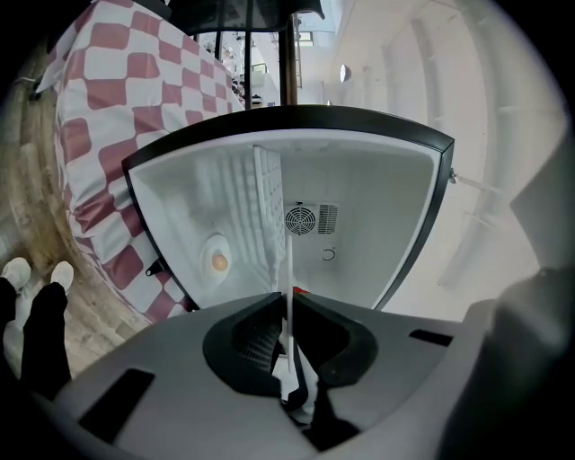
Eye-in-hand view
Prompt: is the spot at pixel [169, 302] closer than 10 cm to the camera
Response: no

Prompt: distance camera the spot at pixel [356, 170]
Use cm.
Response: 28.1 cm

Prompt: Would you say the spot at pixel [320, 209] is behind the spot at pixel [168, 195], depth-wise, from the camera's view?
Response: yes

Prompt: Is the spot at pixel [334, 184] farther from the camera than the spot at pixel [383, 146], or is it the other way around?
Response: the spot at pixel [334, 184]

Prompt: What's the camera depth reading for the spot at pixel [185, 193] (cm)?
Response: 25.2 cm

